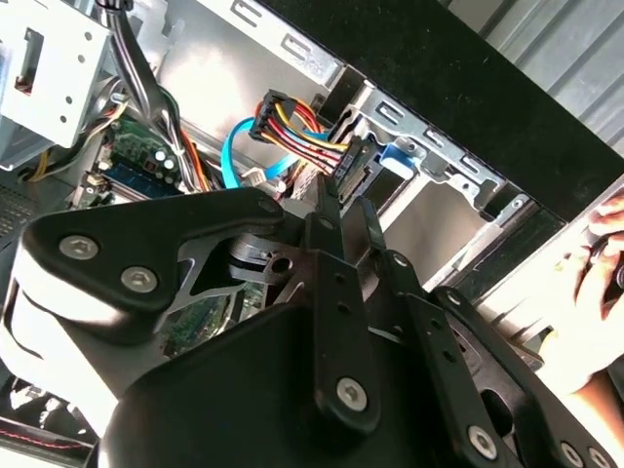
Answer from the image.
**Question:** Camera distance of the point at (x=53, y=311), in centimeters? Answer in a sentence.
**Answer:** Measured from the camera, the point at (x=53, y=311) is 6.8 cm away.

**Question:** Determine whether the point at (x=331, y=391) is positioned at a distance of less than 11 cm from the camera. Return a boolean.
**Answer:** True

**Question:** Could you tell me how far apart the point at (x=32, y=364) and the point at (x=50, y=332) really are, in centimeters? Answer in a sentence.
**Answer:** distance from the point at (x=32, y=364) to the point at (x=50, y=332) is roughly 1.6 cm

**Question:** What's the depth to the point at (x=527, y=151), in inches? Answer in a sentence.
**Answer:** The point at (x=527, y=151) sits 6.5 in from the camera.

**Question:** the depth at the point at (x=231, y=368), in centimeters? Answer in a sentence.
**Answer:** The point at (x=231, y=368) is at a depth of 6.6 cm.

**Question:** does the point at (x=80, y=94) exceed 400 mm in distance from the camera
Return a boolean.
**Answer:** False

